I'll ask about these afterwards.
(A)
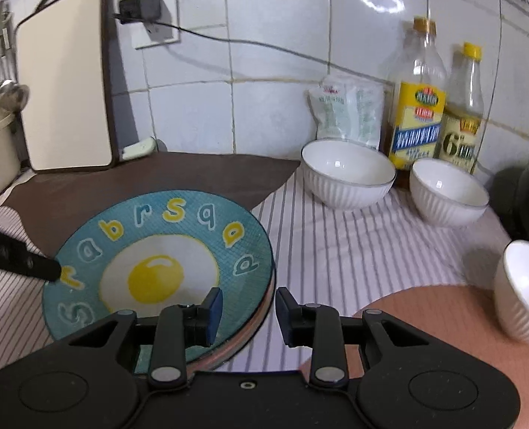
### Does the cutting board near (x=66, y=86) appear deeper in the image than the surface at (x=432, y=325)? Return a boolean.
True

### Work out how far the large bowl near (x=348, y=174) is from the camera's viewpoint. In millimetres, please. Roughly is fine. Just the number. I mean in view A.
362

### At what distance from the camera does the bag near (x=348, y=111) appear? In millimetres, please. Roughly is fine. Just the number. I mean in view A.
378

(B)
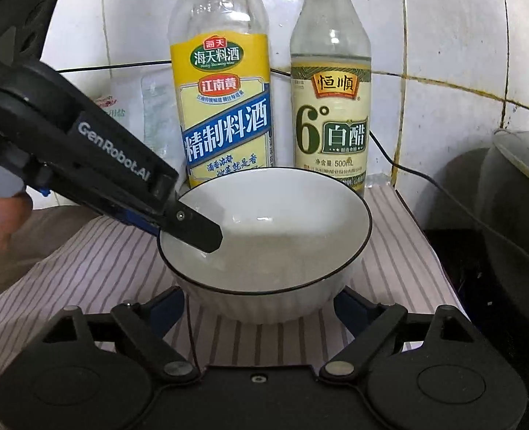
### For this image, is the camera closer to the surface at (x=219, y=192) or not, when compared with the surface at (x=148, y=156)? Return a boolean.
False

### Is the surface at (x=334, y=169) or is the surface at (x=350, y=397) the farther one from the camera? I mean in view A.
surface at (x=334, y=169)

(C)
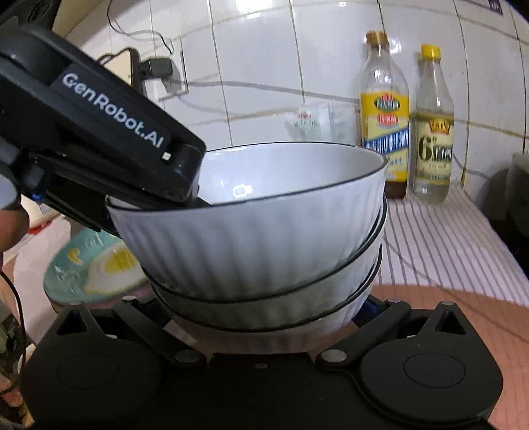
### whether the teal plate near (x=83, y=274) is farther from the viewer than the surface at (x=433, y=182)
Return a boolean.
False

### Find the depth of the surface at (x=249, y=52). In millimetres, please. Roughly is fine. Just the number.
358

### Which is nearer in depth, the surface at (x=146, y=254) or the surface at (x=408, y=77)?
surface at (x=146, y=254)

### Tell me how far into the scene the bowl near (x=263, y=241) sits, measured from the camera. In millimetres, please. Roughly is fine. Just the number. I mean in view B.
180

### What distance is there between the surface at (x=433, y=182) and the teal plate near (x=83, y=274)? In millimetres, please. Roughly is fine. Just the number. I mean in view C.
493

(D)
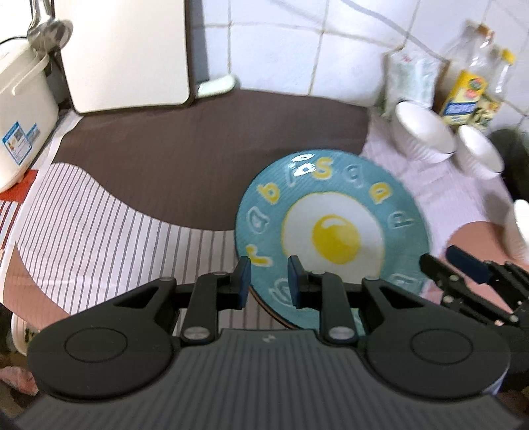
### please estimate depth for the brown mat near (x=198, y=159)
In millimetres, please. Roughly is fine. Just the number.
319

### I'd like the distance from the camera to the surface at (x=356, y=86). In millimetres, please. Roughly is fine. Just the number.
403

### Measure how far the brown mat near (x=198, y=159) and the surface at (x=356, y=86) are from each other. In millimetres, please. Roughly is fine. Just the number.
317

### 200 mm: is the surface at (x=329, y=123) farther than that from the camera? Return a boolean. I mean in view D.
True

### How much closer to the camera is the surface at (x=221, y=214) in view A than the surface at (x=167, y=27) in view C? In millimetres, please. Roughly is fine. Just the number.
97

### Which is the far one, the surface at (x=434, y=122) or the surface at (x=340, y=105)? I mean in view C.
surface at (x=340, y=105)

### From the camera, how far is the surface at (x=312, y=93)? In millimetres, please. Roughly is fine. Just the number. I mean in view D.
427

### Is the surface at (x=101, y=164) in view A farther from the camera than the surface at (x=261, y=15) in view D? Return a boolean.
True

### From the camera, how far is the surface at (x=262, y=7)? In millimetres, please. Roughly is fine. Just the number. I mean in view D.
290

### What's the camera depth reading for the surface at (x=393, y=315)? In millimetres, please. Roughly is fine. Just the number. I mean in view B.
81

